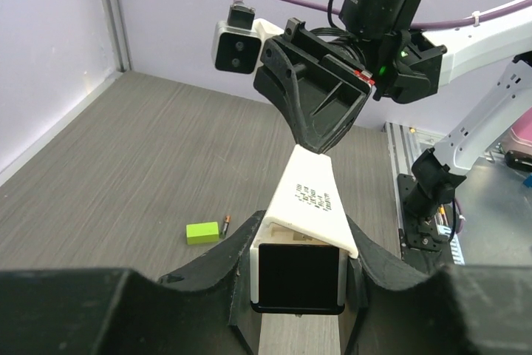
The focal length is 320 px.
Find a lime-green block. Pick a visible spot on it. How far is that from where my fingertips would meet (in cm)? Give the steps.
Where the fingertips would meet: pixel (297, 217), depth: about 14.9 cm
Lime-green block: pixel (203, 232), depth: about 52.0 cm
Ahead = object depth - fingertip depth = 52.0 - 14.9 = 37.1 cm
Right of the fingertips: about -16.1 cm
Down from the fingertips: about 7.0 cm
Total distance = sqrt(ahead^2 + right^2 + down^2) = sqrt(37.1^2 + (-16.1)^2 + 7.0^2) = 41.0 cm
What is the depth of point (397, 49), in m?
0.330
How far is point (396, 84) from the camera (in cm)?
34.9
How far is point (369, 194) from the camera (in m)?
0.696
